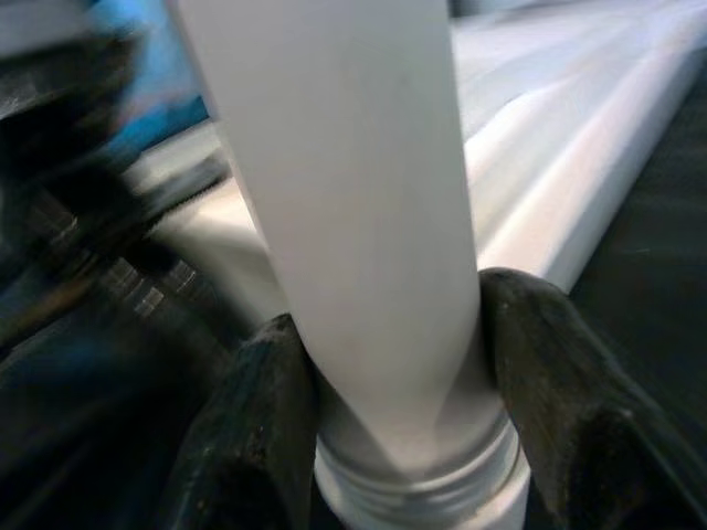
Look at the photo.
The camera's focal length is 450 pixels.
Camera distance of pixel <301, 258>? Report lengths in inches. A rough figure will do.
3 in
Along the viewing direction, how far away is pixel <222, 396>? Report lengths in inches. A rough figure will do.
3 in
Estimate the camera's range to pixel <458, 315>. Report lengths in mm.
72 mm
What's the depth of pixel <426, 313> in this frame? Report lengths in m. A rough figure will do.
0.07 m
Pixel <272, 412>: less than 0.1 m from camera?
Yep
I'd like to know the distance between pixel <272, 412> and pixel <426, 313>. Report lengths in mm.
27 mm
